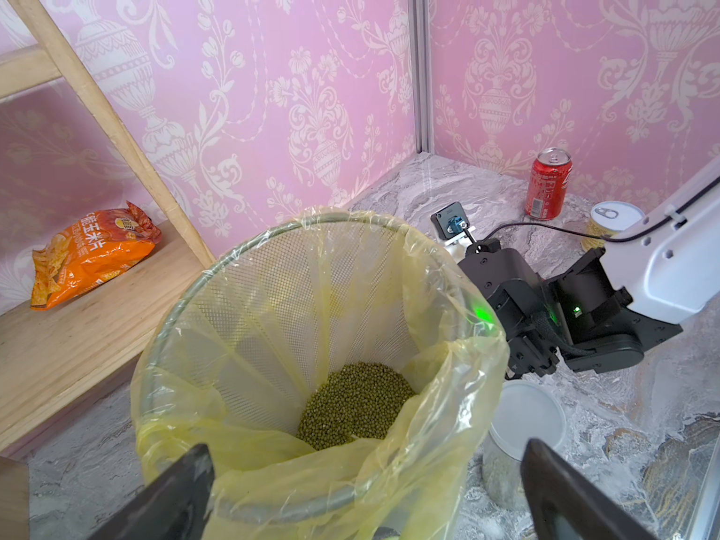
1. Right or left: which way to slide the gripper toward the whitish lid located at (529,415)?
For the whitish lid located at (529,415), it's right.
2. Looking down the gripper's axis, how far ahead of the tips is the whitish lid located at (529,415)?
11.0 centimetres forward.
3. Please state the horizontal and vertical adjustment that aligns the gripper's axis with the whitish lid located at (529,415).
Shift 12.5 centimetres right and 11.2 centimetres down.
